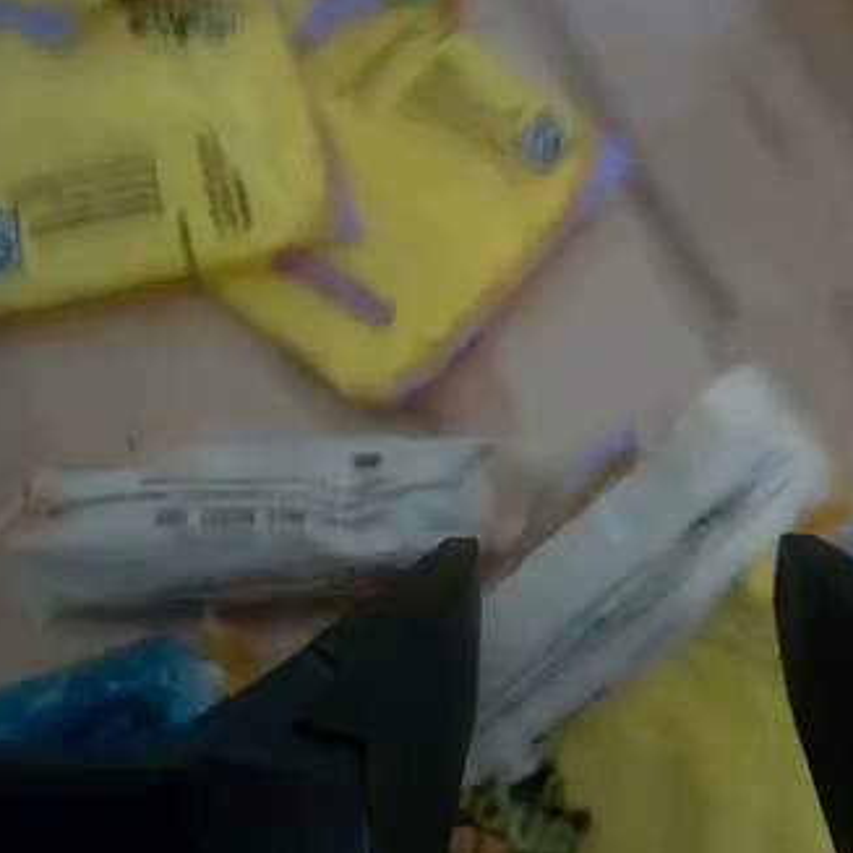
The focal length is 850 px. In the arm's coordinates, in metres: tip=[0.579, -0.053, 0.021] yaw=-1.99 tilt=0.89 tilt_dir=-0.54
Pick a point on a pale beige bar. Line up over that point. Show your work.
Pale beige bar: pixel (640, 572)
Spot straight below the gripper: (594, 594)
Error right in the picture ≈ 0.006 m
Error up in the picture ≈ 0.003 m
Picture right, in the arm's axes = (cos(yaw), sin(yaw)) = (cos(-1.99), sin(-1.99)) = (-0.407, -0.913)
Picture up, in the arm's axes = (-sin(yaw), cos(yaw)) = (0.913, -0.407)
Move = error right × picture right + error up × picture up = 0.006 × (-0.407, -0.913) + 0.003 × (0.913, -0.407) = (0.000, -0.007) m
Target = tip + move = (0.579, -0.053) + (0.000, -0.007) = (0.579, -0.060) m
Distance to move = √(0.000² + (-0.007)²) = 0.007 m
Lined up to begin with (within 0.02 m)? 0.007 < 0.02, so yes
